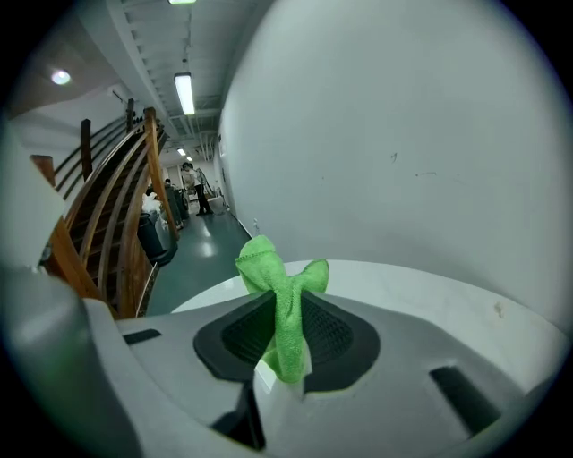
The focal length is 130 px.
1. Tell me how far into the scene the spot at (389,171) sits, measured from the camera. In centimetres, please.
26.7 centimeters
2. Of the two, the spot at (369,182) and the spot at (213,233), which is closest to the camera?
the spot at (369,182)
3. Based on this photo, what's the distance between the spot at (369,182) and the spot at (319,205) (centimetres)?
22.6 centimeters
4. the spot at (269,228) vs the spot at (342,283), which is further away
the spot at (269,228)
5. Is the spot at (193,221) further away from the camera than the spot at (319,205)? Reply YES or NO.
YES
6. Between the spot at (342,283) and the spot at (213,233), how far is it (centimetres)?
243.6 centimeters
